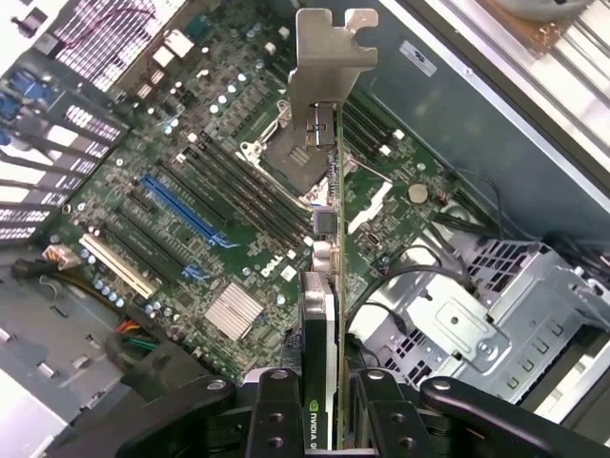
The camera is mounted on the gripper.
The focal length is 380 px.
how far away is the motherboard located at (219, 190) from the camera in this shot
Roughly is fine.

The motherboard located at (219, 190) sits about 34 cm away.

